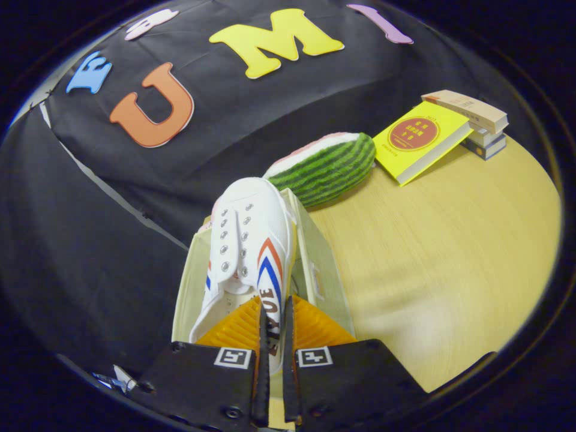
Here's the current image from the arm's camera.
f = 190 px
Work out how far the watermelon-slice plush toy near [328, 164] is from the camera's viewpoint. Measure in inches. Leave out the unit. 14.0
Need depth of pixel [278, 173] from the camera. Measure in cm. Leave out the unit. 38.3
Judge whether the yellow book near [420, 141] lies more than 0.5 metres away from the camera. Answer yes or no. No.
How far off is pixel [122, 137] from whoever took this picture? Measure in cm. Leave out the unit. 46.4
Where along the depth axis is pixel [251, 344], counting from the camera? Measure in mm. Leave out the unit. 77
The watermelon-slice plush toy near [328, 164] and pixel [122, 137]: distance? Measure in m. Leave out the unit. 0.756
